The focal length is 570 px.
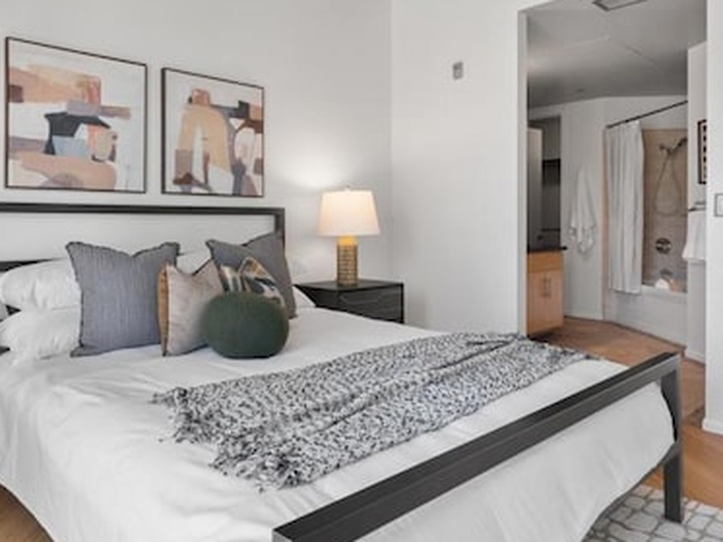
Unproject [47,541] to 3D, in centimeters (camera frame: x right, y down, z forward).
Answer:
(-107, 92, 188)

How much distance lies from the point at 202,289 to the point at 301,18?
2.36 m

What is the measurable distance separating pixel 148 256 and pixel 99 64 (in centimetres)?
110

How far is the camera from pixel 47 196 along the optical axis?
8.42 feet

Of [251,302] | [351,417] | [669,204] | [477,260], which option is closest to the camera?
[351,417]

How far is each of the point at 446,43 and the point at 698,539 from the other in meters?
3.26

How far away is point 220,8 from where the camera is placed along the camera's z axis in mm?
3252

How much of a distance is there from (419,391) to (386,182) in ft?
9.85

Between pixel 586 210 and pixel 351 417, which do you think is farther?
pixel 586 210

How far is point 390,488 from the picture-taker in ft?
3.50

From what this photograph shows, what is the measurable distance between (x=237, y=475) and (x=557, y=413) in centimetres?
82

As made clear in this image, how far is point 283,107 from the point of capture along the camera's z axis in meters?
3.69

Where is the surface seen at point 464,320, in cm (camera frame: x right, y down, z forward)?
(69, 33, 427)

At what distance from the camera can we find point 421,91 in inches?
171

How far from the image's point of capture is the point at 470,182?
4133 millimetres

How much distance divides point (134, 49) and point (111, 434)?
2.26 m

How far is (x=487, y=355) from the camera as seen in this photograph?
2.17m

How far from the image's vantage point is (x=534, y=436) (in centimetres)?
144

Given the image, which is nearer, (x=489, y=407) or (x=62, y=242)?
(x=489, y=407)

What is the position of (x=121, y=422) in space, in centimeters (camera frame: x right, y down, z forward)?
(-62, 39, 142)

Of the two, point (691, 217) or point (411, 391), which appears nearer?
point (411, 391)

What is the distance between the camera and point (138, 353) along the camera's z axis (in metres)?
2.20

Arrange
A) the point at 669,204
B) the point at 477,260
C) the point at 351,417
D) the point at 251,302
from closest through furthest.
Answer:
the point at 351,417 → the point at 251,302 → the point at 477,260 → the point at 669,204
